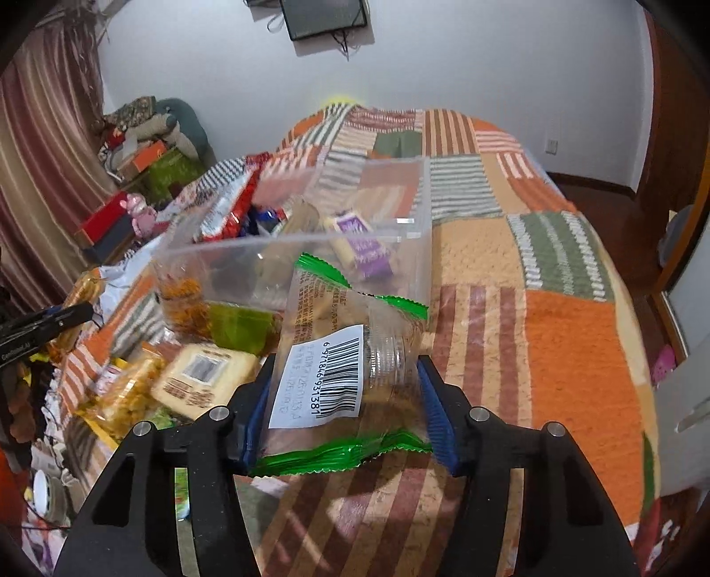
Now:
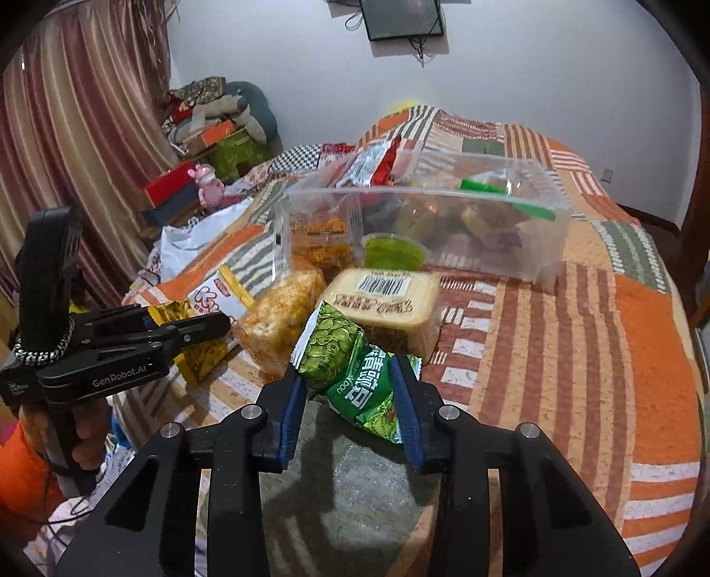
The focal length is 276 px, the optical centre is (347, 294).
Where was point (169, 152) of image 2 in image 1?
[107, 181]
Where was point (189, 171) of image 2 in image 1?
[121, 202]
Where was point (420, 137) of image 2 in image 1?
[327, 141]
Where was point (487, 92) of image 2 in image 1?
[417, 77]
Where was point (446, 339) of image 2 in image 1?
hidden
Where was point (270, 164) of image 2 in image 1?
[198, 183]
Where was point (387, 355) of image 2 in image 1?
hidden
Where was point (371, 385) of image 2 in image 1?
hidden
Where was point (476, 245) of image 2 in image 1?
hidden
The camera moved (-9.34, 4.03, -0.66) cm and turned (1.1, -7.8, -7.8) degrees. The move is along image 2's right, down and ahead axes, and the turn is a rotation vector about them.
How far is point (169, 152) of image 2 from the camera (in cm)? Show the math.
In image 1: (107, 181)
Lens distortion: too large to triangulate
Depth by eye ~ 134.4 cm
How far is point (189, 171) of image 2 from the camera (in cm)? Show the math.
In image 1: (121, 202)
Lens distortion: too large to triangulate
Depth by eye ~ 94.1 cm
